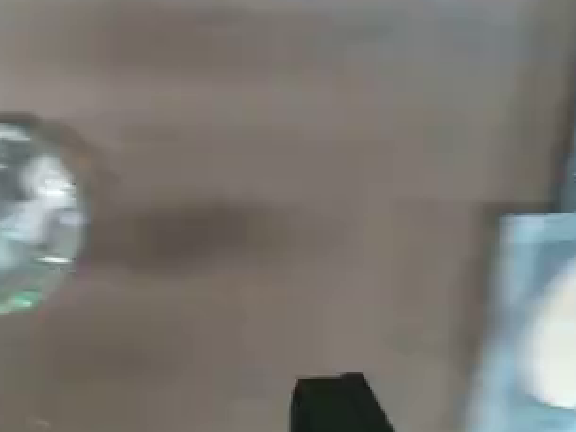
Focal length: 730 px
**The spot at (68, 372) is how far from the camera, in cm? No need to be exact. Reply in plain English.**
The spot at (68, 372) lies at roughly 34cm from the camera.

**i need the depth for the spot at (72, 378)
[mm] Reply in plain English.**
In camera coordinates, the spot at (72, 378) has a depth of 346mm.

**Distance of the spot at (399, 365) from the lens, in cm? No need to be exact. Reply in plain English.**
The camera is separated from the spot at (399, 365) by 37cm.

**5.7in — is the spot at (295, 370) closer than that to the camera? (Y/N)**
N

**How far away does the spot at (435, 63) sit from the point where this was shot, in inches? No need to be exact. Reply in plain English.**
The spot at (435, 63) has a depth from the camera of 13in.

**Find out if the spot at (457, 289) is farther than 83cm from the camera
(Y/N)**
N

